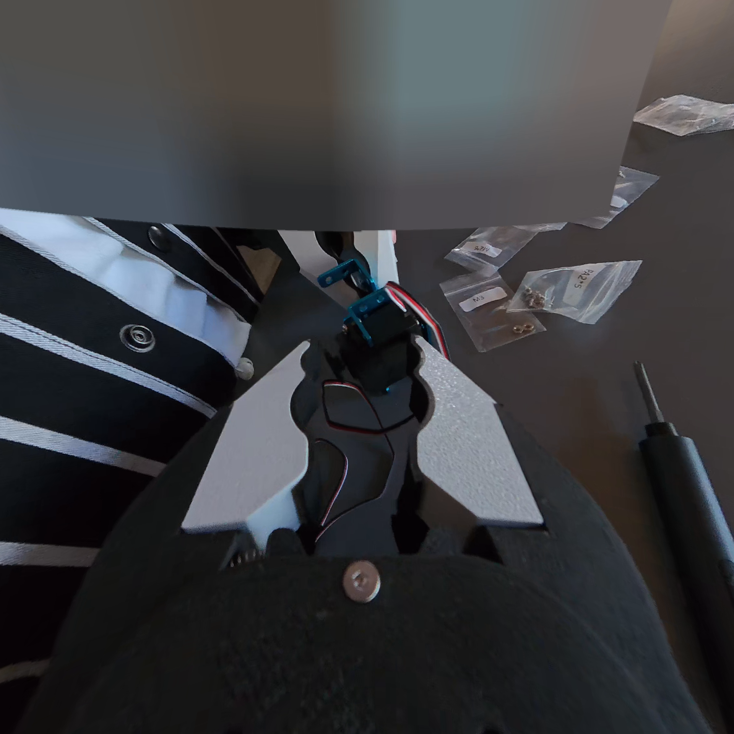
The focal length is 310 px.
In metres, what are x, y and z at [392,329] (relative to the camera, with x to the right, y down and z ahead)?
(0.012, -0.018, 0.149)

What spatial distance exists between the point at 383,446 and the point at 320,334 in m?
0.106

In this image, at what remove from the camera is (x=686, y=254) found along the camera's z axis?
0.176 m

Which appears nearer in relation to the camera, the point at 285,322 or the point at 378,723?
the point at 378,723

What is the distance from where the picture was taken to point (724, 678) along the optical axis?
0.089 meters

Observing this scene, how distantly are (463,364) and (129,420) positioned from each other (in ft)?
0.590

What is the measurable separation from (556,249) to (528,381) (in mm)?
106

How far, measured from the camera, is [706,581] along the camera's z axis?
0.098 m

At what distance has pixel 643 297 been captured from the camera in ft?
0.556

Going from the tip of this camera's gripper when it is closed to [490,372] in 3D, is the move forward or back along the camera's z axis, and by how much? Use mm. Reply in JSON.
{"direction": "forward", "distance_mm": 21}

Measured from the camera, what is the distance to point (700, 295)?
0.161m

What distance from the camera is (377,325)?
0.151 meters

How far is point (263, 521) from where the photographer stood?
64mm

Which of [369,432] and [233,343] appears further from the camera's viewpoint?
[233,343]

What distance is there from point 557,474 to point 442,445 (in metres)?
0.027

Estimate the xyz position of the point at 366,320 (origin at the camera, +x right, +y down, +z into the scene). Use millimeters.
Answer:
(0, -23, 153)

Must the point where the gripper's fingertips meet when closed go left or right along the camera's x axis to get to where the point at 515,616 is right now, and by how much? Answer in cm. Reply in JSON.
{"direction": "right", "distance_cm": 2.4}

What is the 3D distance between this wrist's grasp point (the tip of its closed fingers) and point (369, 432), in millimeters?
57

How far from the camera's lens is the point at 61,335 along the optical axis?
13.6 centimetres

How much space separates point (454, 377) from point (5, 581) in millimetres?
171

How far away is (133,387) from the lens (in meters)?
0.155

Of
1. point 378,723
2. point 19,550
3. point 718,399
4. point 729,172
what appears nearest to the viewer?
point 378,723

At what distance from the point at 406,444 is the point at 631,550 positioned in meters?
0.097

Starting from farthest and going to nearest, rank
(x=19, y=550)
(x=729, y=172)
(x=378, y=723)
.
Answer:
(x=729, y=172)
(x=19, y=550)
(x=378, y=723)

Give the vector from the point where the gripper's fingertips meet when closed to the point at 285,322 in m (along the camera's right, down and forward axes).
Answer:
(-0.067, -0.024, 0.106)

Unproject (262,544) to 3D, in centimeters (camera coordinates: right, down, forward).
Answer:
(-2.2, 3.8, 6.5)

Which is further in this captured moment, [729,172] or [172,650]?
[729,172]
